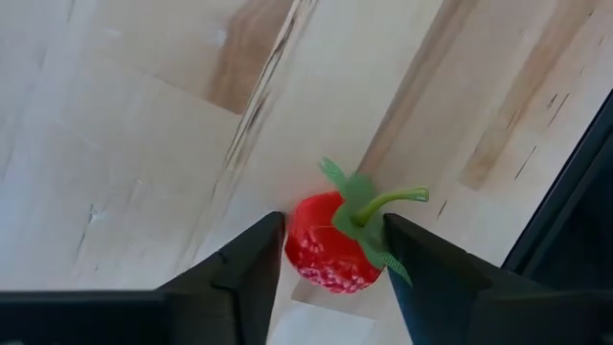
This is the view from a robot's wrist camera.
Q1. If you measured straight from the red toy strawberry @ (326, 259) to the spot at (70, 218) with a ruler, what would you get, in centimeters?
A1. roughly 7.1 cm

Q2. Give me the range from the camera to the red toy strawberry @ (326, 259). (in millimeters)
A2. roughly 87 mm

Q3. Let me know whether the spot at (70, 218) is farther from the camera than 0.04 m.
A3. yes

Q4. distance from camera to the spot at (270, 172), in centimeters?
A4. roughly 9.2 cm

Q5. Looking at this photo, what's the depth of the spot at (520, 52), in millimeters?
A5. roughly 98 mm

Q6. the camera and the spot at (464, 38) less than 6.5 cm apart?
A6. no

